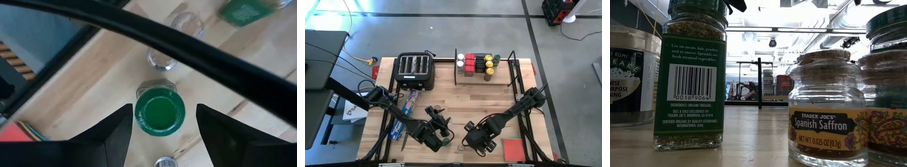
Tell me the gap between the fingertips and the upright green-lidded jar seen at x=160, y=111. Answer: 1.8 centimeters
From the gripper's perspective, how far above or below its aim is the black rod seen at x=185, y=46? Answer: Up by 5.1 centimeters
